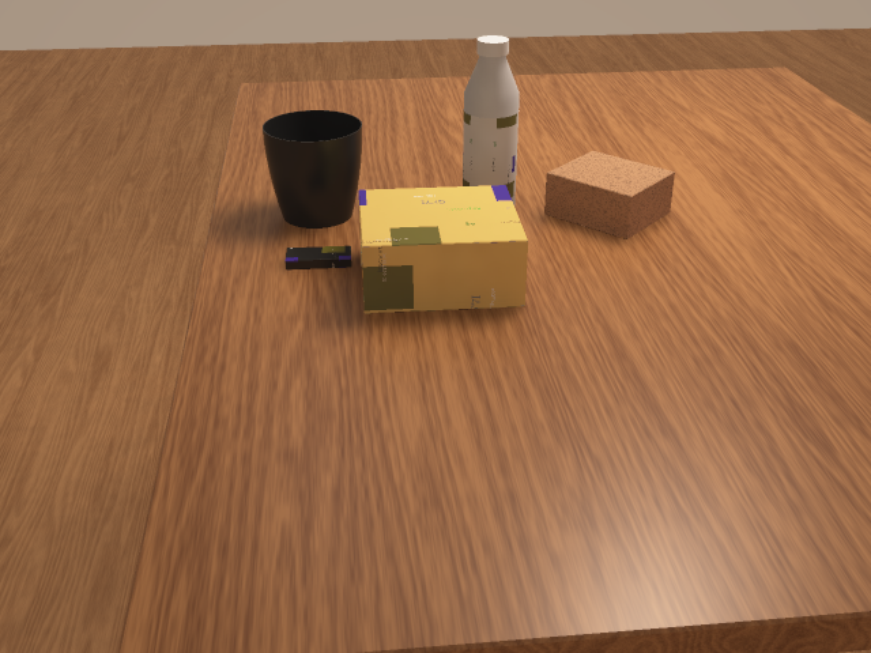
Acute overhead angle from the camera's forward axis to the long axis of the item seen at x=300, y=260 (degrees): 85°
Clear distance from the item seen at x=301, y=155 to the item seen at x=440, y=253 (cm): 5 cm
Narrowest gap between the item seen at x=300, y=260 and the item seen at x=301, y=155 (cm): 6 cm
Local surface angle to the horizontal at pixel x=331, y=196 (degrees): 80°
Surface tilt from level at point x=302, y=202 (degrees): 79°
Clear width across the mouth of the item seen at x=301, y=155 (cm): 9 cm
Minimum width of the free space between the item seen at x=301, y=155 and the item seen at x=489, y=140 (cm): 10 cm
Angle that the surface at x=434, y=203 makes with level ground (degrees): 0°
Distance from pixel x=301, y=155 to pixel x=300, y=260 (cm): 10 cm
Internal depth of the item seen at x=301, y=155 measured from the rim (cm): 9 cm
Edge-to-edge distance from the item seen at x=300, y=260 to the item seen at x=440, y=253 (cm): 1 cm
